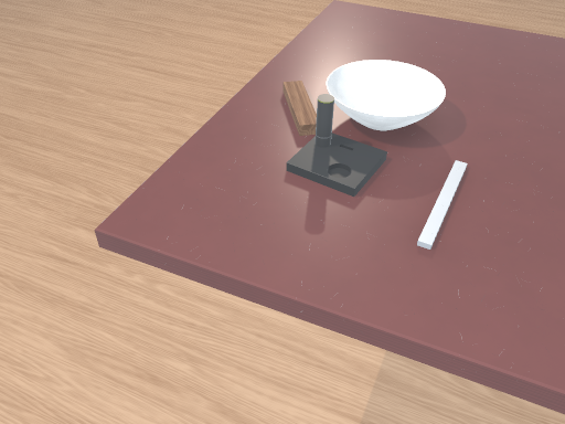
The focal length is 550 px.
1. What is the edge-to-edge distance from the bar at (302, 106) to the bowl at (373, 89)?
3.0 cm
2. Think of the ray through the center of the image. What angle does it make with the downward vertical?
49°
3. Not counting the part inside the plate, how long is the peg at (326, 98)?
6.4 cm
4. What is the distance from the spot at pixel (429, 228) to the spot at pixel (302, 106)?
27.0 cm
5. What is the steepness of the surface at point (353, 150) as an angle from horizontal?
2°
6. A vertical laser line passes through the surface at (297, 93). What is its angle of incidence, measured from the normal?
0°
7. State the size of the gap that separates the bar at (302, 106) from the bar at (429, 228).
17.8 cm
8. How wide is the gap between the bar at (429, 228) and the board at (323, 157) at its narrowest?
7.9 cm
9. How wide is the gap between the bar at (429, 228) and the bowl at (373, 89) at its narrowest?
6.7 cm
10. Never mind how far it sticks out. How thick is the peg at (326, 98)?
2.0 cm
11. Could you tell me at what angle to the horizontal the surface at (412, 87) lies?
46°
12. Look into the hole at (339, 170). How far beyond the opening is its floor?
0.7 cm
